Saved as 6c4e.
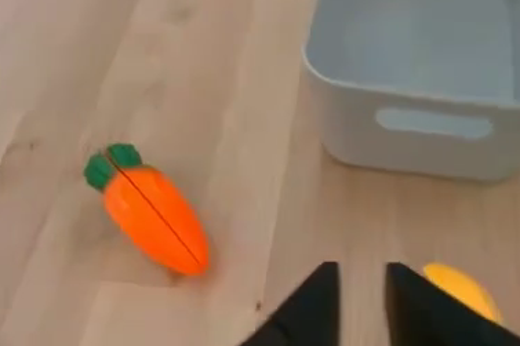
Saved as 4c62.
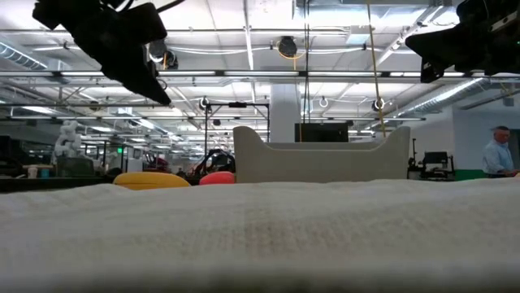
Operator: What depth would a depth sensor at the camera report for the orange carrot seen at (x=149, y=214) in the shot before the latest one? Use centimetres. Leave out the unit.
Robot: 23.6
